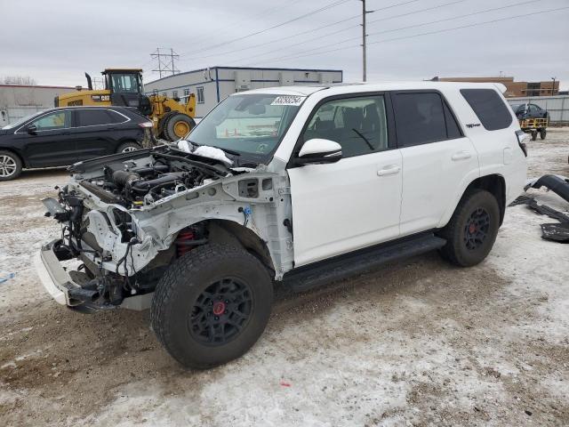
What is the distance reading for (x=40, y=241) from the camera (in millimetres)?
5941

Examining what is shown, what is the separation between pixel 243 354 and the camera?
3305 millimetres

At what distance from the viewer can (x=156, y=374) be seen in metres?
3.16

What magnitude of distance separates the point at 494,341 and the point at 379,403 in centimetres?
126

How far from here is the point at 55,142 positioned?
35.0 feet

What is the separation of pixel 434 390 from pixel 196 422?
60.2 inches

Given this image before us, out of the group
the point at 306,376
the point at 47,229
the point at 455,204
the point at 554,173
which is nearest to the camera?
the point at 306,376

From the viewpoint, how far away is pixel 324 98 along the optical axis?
3650mm

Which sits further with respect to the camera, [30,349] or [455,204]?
[455,204]

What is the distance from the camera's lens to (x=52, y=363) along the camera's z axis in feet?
10.8

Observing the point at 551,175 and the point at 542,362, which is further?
the point at 551,175

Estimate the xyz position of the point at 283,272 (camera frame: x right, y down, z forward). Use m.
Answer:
(-0.01, 0.46, 3.44)

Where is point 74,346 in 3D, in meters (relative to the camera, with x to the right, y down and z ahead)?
(-1.66, 1.05, 3.53)

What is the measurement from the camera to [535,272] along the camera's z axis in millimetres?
4766

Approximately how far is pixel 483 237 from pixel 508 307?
105 cm

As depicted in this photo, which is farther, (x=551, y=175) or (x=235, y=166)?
(x=551, y=175)

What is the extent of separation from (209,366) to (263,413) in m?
0.59

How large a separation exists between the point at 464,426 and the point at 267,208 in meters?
1.88

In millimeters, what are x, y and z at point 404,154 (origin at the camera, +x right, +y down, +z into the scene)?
(1064, -526, 3969)

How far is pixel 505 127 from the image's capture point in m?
4.88

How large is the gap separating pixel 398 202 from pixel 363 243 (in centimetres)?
50

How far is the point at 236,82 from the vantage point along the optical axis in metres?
39.8

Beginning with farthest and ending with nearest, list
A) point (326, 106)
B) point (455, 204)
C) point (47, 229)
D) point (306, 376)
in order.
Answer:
point (47, 229)
point (455, 204)
point (326, 106)
point (306, 376)
